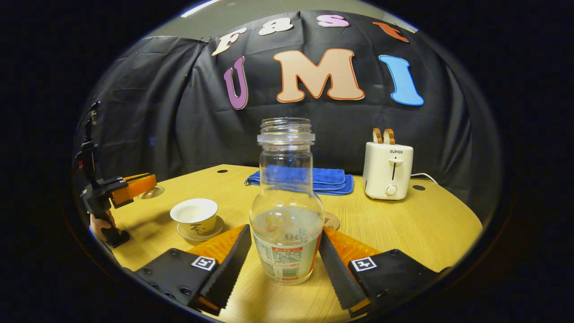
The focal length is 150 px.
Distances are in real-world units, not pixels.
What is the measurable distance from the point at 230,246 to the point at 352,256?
97mm

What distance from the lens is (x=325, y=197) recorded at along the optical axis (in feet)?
1.259

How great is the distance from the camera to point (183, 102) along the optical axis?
664 millimetres

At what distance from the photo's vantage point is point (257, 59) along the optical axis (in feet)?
1.851

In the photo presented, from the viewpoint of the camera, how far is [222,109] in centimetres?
72.5

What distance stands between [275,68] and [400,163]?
69.6 cm

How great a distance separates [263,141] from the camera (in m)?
0.093

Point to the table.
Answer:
(426, 224)

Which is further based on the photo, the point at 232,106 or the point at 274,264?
the point at 232,106

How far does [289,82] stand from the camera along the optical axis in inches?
21.82

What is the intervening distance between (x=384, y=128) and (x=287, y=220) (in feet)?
1.930

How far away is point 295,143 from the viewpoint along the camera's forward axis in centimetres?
9.0

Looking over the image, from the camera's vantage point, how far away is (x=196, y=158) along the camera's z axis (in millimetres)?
792

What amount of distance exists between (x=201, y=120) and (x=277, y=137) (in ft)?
3.022

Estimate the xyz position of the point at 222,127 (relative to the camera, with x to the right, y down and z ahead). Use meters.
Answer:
(-0.385, -0.256, 0.766)

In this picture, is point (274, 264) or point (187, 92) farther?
point (187, 92)

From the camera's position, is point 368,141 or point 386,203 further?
point 368,141

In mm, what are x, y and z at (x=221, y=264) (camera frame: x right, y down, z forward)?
(-45, 76, 66)
